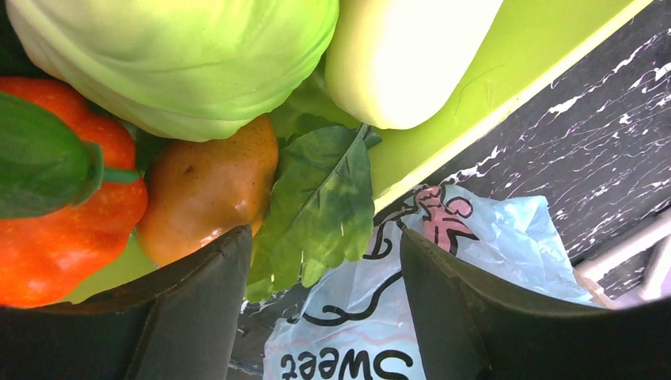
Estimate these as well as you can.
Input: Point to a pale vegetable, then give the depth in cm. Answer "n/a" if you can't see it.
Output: (x=403, y=55), 13 centimetres
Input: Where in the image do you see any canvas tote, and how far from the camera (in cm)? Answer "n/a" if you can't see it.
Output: n/a
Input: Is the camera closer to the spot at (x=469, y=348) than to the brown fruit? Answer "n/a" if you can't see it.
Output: Yes.
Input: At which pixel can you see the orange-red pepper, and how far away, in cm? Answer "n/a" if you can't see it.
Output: (x=63, y=222), 11 centimetres
